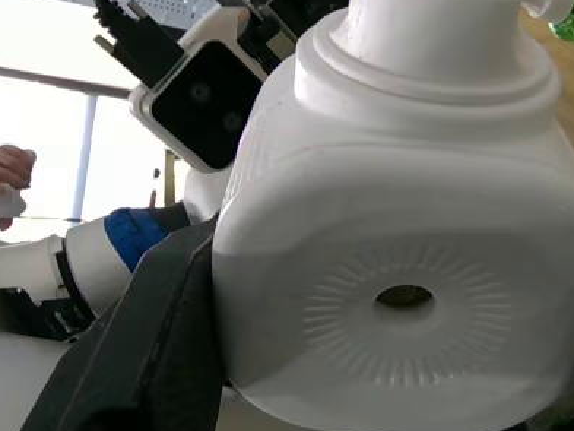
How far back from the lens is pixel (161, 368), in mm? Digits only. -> 65
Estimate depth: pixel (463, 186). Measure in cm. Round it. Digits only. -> 7
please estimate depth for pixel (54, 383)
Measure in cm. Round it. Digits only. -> 7
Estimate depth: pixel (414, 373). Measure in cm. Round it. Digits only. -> 9
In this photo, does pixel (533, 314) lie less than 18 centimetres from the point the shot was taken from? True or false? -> True
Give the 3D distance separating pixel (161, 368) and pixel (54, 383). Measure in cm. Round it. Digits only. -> 1
